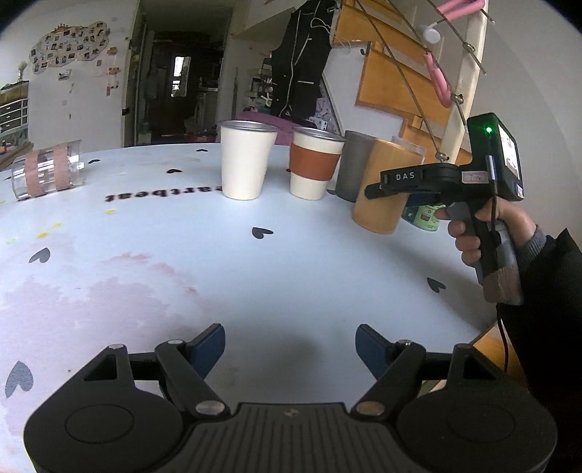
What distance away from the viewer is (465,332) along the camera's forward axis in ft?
0.717

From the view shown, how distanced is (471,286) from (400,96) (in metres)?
0.839

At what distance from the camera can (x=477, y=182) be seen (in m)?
0.195

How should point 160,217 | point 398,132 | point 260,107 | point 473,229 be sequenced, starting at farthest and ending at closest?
point 260,107, point 398,132, point 160,217, point 473,229

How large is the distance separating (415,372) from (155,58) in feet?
15.283

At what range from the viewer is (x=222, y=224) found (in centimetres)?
29.5

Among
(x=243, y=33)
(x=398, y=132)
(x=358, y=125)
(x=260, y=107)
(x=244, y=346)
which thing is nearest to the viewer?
(x=244, y=346)

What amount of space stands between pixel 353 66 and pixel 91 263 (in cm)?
96.7

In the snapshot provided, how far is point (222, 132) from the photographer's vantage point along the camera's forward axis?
0.302m

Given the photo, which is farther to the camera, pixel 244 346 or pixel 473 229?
pixel 473 229

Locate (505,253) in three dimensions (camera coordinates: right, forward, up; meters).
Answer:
(0.186, 0.182, 0.010)

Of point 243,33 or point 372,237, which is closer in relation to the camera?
point 372,237

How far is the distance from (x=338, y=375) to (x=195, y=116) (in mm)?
4189

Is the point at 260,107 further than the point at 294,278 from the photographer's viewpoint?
Yes

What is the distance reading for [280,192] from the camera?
407 millimetres

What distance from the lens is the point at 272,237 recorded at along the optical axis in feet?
0.956

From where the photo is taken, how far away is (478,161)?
19.3 centimetres

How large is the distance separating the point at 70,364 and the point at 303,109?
3.908ft

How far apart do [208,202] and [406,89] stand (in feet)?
2.950

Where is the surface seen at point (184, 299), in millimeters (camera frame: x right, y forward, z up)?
(-80, 193, -26)

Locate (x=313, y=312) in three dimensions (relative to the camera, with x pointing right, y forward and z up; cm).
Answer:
(1.8, 21.0, -3.7)

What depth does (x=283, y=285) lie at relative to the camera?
0.229 meters

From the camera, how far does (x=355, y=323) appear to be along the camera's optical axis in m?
0.206
